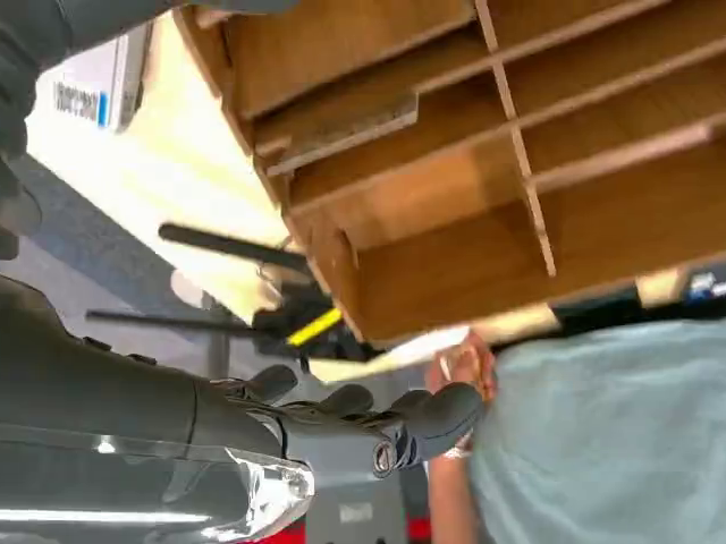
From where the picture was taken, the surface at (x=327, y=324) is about 39.7 centimeters away.
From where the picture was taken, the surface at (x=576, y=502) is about 45.5 centimeters away.
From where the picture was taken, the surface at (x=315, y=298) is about 39.4 centimeters away.
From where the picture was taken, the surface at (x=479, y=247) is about 27.2 centimeters away.
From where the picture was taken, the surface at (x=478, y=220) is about 28.0 centimeters away.
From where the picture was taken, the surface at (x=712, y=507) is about 42.2 centimeters away.
